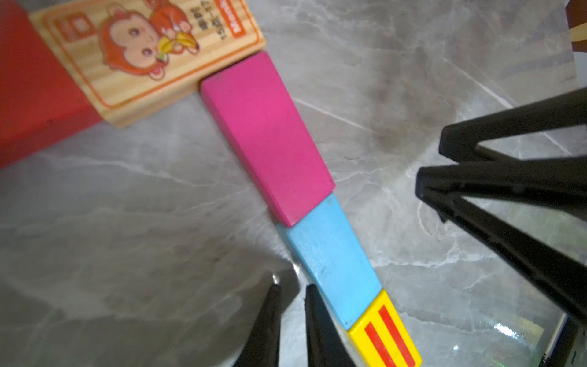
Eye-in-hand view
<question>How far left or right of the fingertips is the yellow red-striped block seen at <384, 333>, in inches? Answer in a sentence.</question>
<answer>Centering the tool tip on the yellow red-striped block seen at <384, 333> calls for a sideways translation of 1.9in right.</answer>
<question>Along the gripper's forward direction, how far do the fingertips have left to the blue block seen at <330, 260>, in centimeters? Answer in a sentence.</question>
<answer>Counting only the direction the gripper points, the blue block seen at <330, 260> is ahead of the jaw tips by 0.7cm.</answer>
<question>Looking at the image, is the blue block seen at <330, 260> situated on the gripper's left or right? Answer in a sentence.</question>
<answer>With the gripper as reference, the blue block seen at <330, 260> sits to the right.</answer>
